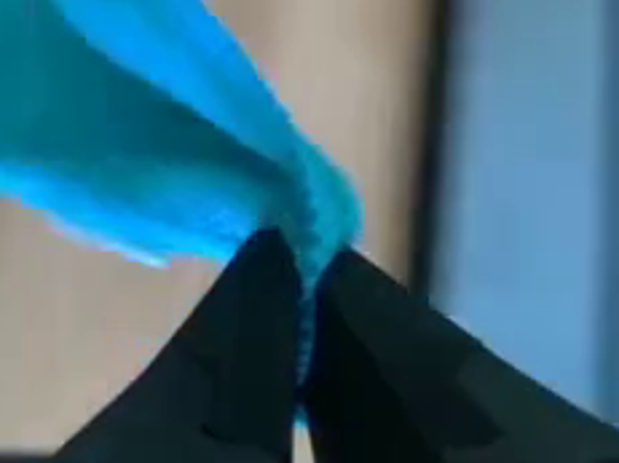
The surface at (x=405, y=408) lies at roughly 6.8cm from the camera.
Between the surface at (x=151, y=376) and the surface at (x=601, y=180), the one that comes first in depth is the surface at (x=151, y=376).
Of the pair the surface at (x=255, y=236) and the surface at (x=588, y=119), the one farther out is the surface at (x=588, y=119).
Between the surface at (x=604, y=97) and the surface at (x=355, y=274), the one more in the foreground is the surface at (x=355, y=274).
